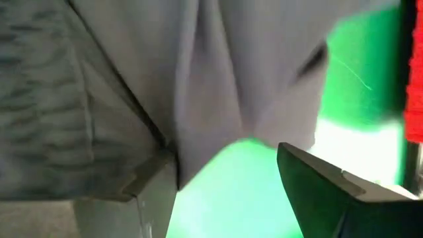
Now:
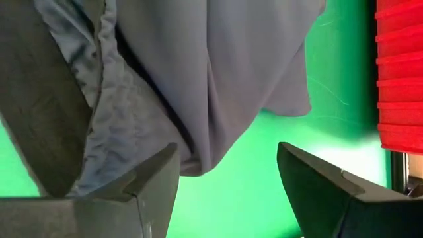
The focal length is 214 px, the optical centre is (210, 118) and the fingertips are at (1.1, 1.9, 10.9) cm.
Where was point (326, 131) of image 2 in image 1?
[340, 121]
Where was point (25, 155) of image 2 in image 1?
out of view
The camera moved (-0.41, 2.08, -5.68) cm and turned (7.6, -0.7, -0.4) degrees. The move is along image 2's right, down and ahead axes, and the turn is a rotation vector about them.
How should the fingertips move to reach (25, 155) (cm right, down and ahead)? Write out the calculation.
Same point in image 1: out of view, so can't triangulate
Depth by eye ≈ 14.0 cm
Right of the camera ≈ -12.3 cm
Down from the camera ≈ 2.4 cm
From the fingertips = (right, down, depth) − fingertips = (-12.3, 2.4, 14.0) − (1.1, 1.9, 10.9) = (-13.4, 0.5, 3.1) cm
Between the fingers? no
